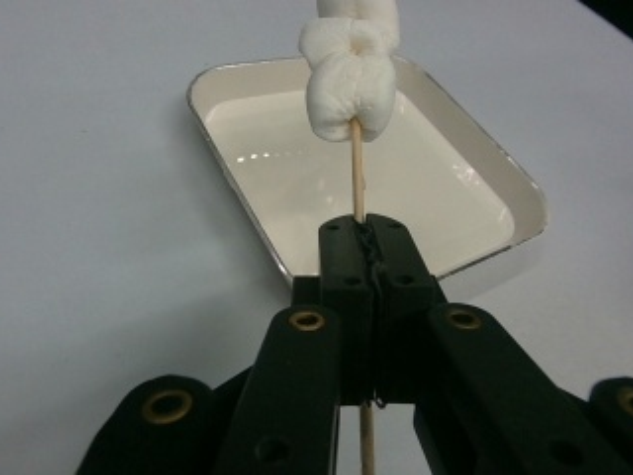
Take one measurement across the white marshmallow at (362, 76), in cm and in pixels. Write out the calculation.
Physical size: about 2.0 cm
Opposite edges: (310, 83), (394, 73)
Size in the image = sqrt((394 - 310)^2 + (83 - 73)^2) = 85 px
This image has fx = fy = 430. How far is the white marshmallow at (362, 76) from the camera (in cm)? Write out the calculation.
Depth = focal length * physical size / size in the image = 430 * 2.0 / 85 = 10.1 cm
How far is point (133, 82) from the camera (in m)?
0.230
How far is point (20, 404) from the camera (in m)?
0.132
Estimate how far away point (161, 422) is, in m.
0.055
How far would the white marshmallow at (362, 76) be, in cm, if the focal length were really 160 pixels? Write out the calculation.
Depth = focal length * physical size / size in the image = 160 * 2.0 / 85 = 3.8 cm
